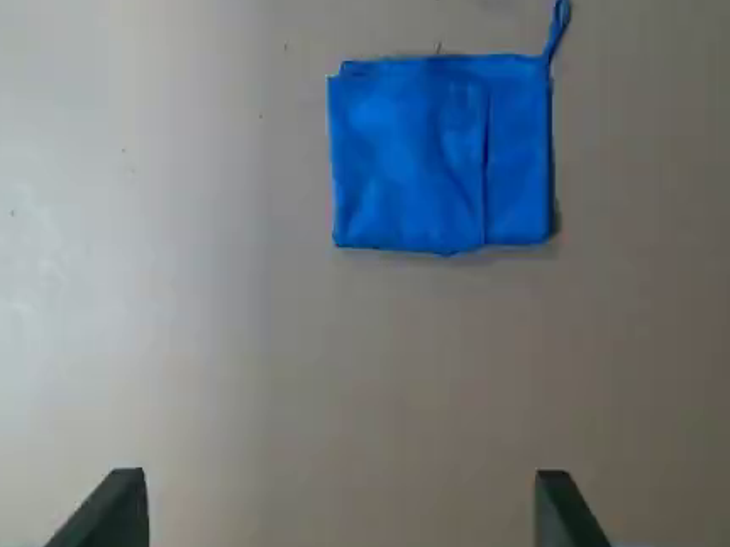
Vertical misalignment, gripper frame, to the dishcloth: how much and which way? Report lengths in inches. No need to be exact. Answer: 3 up
Along the tool's pointing axis, how far past the tip is the dishcloth? Report lengths in inches. No need to be exact. Answer: 14
Would you say the dishcloth is left or right of the gripper? Answer: right
